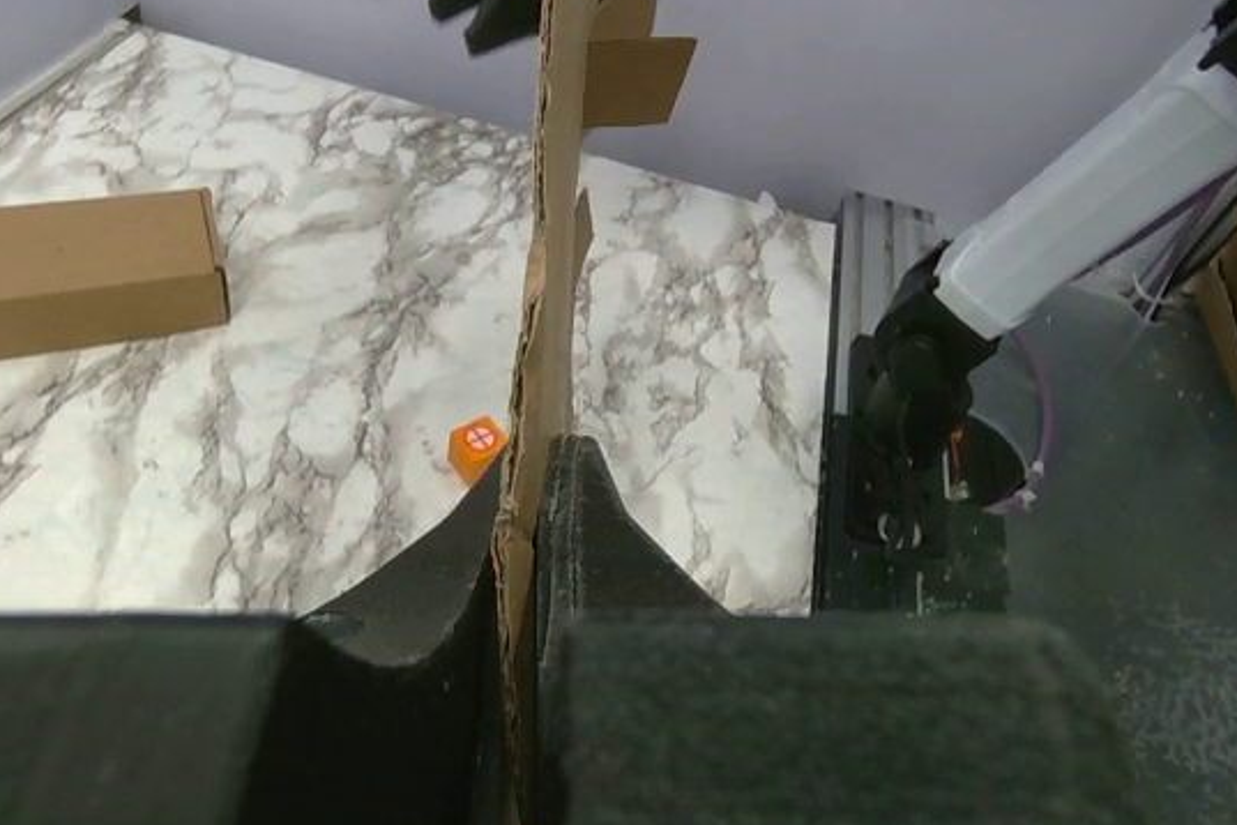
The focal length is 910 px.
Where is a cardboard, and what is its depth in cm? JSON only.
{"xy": [21, 279], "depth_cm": 56.9}
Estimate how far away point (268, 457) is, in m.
0.57
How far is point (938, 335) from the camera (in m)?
0.57
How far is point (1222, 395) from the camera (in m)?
0.78
